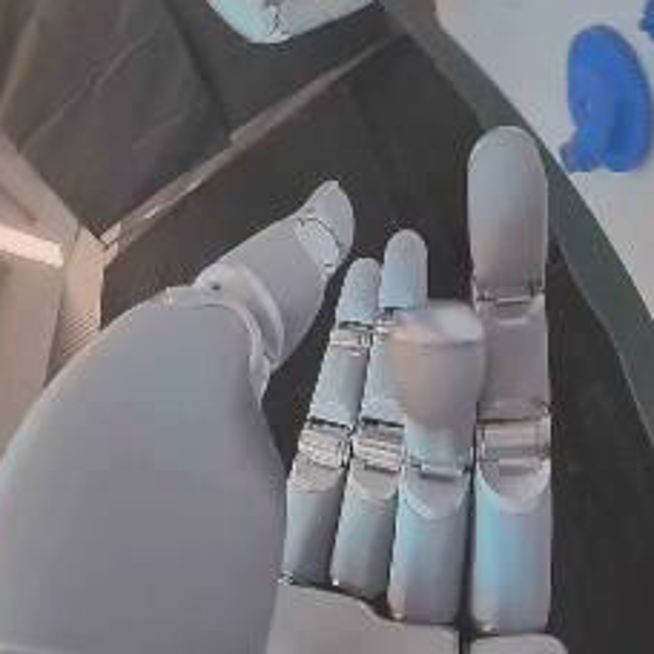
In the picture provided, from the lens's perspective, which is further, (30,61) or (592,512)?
(30,61)

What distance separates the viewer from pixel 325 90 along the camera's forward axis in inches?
47.06

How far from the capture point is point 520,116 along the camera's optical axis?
298 mm

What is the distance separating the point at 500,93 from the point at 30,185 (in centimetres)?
318.5

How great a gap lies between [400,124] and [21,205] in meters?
2.752

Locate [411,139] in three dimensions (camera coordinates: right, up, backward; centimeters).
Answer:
(22.6, 38.6, -96.7)

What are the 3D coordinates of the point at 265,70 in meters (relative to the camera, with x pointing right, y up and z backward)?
(-0.173, 0.655, -1.132)

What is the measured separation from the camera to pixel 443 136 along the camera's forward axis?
3.061 feet

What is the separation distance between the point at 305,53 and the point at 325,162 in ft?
1.098

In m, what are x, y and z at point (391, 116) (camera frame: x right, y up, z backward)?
(0.189, 0.464, -1.030)

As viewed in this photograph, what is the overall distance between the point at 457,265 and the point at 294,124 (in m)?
0.680

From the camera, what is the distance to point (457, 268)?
0.798 meters

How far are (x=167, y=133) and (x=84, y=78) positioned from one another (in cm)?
31.1

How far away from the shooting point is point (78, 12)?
0.816m

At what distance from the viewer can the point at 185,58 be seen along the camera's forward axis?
1.022m

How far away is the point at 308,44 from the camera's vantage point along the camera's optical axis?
1106 mm

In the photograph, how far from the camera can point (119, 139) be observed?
1.114 meters

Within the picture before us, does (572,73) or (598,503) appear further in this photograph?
(598,503)

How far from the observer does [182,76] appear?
105.2cm

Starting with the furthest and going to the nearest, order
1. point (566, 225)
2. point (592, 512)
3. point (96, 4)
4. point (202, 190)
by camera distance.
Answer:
point (202, 190) > point (96, 4) > point (592, 512) > point (566, 225)

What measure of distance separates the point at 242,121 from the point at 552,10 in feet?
3.887

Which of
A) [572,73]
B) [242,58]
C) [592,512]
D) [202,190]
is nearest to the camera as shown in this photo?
[572,73]

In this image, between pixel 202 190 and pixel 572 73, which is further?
pixel 202 190
